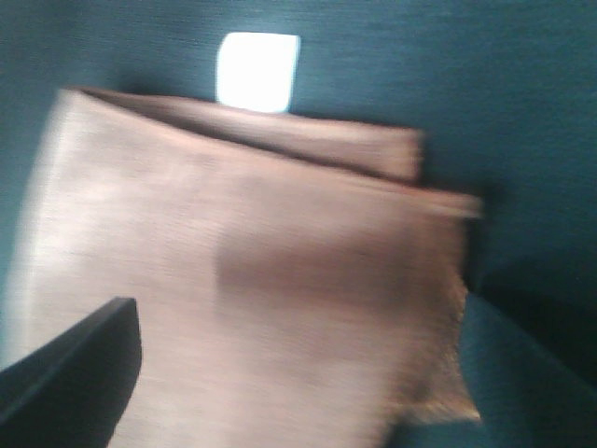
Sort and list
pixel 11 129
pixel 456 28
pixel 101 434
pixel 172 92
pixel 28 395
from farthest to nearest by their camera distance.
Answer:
pixel 11 129 > pixel 172 92 > pixel 456 28 > pixel 101 434 > pixel 28 395

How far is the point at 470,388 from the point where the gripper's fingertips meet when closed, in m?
0.044

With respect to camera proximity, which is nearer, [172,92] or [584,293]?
[584,293]

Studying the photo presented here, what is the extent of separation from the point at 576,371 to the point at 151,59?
6.41 inches

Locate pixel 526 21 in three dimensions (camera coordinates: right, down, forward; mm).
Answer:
(53, -44, 111)

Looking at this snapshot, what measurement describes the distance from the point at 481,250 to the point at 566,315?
0.076 ft

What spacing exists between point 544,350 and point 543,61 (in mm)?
64

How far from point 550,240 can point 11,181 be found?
0.242 m

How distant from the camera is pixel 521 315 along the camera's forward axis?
10.1 cm

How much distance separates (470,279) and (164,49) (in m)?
0.131

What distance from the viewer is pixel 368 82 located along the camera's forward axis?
131mm

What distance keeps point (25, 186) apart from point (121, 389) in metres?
0.164

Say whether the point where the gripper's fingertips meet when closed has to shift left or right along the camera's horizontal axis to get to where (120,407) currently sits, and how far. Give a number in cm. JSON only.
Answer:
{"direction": "left", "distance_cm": 4.1}

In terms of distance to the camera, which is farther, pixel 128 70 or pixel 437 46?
pixel 128 70

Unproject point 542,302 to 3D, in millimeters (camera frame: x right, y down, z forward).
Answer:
(58, 23, 112)

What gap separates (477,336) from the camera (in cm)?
11.1

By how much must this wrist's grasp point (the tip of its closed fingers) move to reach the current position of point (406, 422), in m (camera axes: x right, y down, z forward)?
(0.030, 0.029, 0.012)

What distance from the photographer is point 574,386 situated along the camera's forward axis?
77mm

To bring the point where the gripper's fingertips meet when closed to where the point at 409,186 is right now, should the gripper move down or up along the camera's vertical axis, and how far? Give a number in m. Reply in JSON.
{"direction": "up", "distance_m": 0.037}

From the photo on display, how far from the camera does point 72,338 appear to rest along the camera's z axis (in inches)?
3.69

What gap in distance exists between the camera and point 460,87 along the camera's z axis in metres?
0.118

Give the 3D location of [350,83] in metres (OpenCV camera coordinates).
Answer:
(0.015, -0.036, 0.134)

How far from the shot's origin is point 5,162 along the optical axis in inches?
9.45

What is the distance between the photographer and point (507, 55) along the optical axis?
11.1 cm

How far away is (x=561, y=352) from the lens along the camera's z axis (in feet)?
0.285

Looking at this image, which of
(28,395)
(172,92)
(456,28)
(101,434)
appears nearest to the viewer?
(28,395)

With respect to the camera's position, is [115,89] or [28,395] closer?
[28,395]
